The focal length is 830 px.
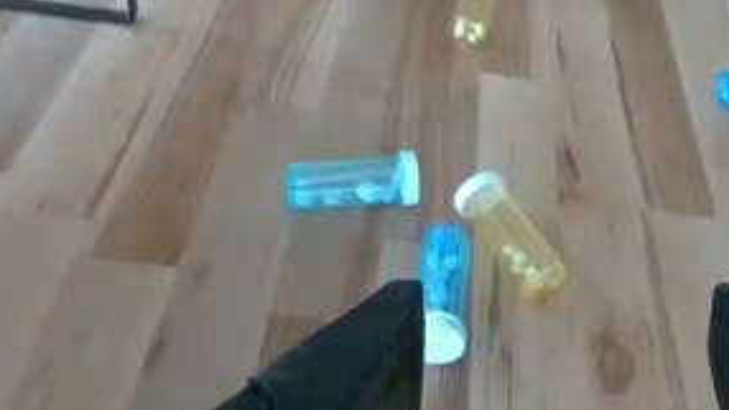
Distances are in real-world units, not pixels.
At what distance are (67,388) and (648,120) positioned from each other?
336mm

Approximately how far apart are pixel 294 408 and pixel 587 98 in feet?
1.47

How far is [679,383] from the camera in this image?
353mm

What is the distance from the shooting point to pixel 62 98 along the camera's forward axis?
1.509 ft

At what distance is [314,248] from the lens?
0.40 metres

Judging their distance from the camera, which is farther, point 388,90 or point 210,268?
point 388,90

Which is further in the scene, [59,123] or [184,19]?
[184,19]

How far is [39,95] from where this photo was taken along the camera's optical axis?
18.13 inches

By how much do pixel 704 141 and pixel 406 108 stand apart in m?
0.18

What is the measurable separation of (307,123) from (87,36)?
14.0 cm

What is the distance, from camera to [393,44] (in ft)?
1.68

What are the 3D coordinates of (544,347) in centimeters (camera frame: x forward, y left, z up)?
(36.4, -8.1, -6.4)

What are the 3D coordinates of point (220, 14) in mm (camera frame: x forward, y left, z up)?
(523, 85, 117)

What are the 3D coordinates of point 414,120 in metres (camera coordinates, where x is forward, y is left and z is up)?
(0.465, -0.029, 0.047)

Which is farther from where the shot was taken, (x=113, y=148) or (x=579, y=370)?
(x=113, y=148)

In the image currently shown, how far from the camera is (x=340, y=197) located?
411 millimetres

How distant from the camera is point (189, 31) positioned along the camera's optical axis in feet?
1.67

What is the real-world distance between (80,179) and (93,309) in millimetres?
79

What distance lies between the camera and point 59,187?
1.367 feet

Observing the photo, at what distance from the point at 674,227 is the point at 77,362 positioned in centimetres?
28.7

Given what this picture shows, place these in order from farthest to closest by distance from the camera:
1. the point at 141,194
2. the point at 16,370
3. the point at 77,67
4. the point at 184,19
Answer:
the point at 184,19, the point at 77,67, the point at 141,194, the point at 16,370

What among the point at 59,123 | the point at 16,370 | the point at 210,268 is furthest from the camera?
the point at 59,123

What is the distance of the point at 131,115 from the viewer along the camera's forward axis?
454 mm
